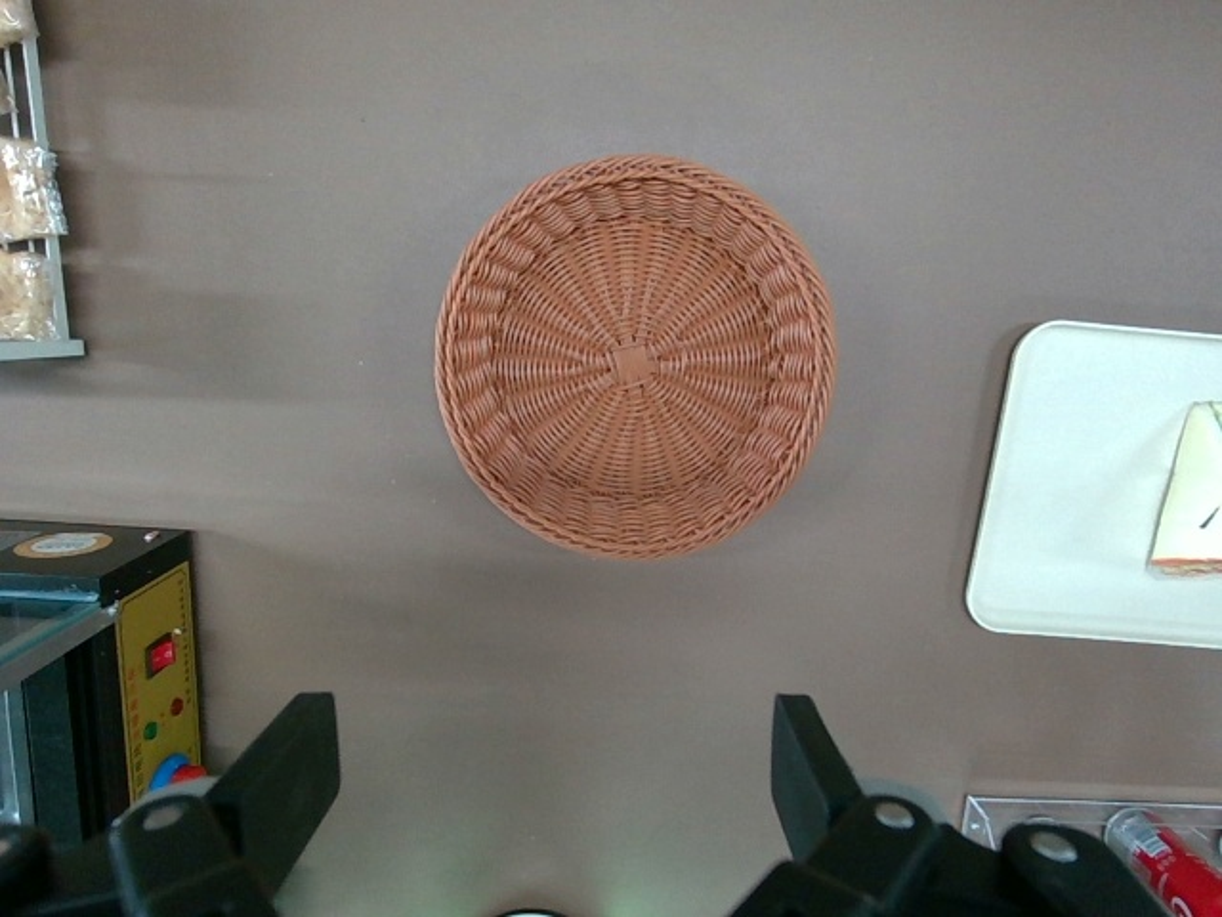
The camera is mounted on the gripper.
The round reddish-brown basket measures 292mm across.
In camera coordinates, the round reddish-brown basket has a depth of 580mm.
